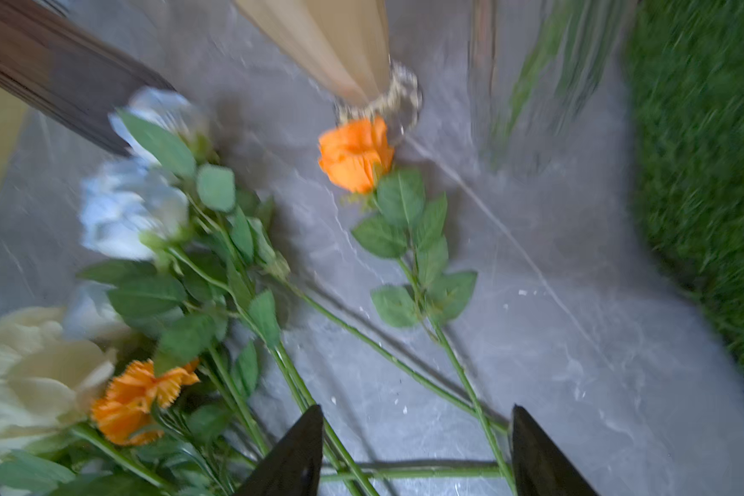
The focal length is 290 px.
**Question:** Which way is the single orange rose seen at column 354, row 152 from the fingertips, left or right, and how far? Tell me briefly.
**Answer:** Should be 5 cm left.

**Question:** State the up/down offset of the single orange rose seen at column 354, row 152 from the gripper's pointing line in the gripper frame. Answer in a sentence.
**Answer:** The single orange rose seen at column 354, row 152 is 5 cm up.

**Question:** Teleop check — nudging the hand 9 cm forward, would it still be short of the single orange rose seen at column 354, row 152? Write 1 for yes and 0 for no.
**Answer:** 1

